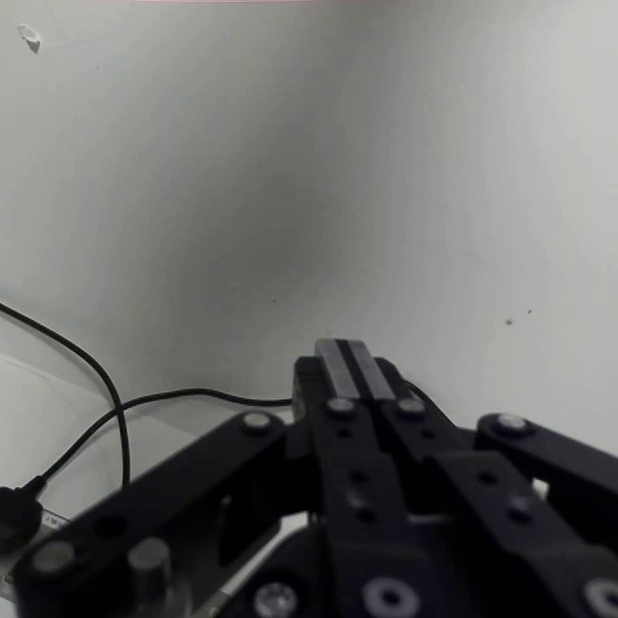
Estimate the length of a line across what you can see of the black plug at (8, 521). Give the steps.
Physical size ~ 5.0 cm
Edge pixels: (6, 552), (12, 489)
Size in the image = sqrt((12 - 6)**2 + (552 - 489)**2) = 63 px
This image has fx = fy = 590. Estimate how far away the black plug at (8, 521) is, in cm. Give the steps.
Distance from the camera = focal length * physical size / size in the image = 590 * 5.0 / 63 = 46.8 cm
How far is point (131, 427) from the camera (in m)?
0.639
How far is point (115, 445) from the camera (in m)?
0.615
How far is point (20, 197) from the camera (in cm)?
59.1
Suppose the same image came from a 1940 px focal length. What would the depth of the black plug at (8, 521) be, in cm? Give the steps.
Distance from the camera = focal length * physical size / size in the image = 1940 * 5.0 / 63 = 154.0 cm
